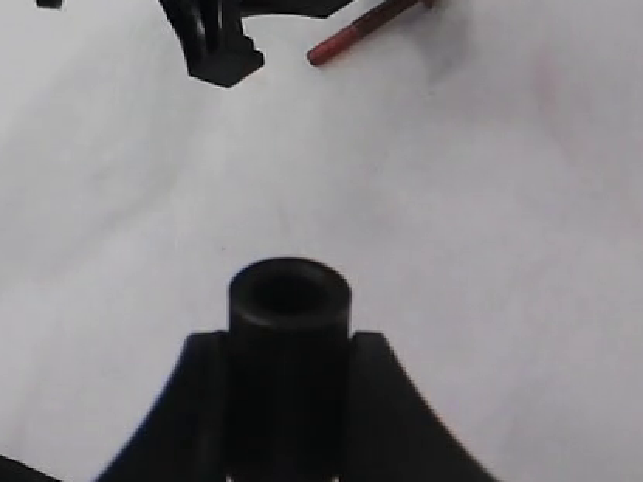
**Question:** how far is the spot at (x=115, y=310) from the spot at (x=89, y=426) in real life
**Answer:** ~5.8cm

**Question:** How far apart, point to point, are the spot at (x=385, y=183) and the sleeve at (x=288, y=306)?
**Answer:** ~25.3cm

**Question:** distance the spot at (x=165, y=409) and the spot at (x=73, y=202)
**Answer:** ~35.9cm

**Question:** the camera and the spot at (x=96, y=186) more than 19cm apart?
**Answer:** Yes

**Question:** Does the spot at (x=426, y=316) or the sleeve at (x=288, y=306) sit farther from the camera?
**Answer:** The spot at (x=426, y=316)

**Question:** The spot at (x=73, y=202) vs the spot at (x=165, y=409): how much deeper into the scene is the first?
**Answer:** ~33.5cm

**Question:** please estimate depth for the spot at (x=89, y=426)
**Answer:** ~39.8cm

